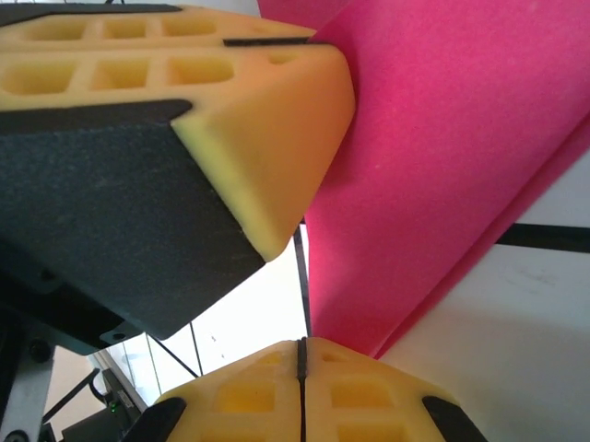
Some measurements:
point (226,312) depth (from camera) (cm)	15.5
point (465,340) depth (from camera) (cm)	7.2
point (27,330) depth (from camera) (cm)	7.4
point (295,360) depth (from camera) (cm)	7.7
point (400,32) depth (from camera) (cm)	6.4
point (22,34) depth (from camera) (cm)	6.4
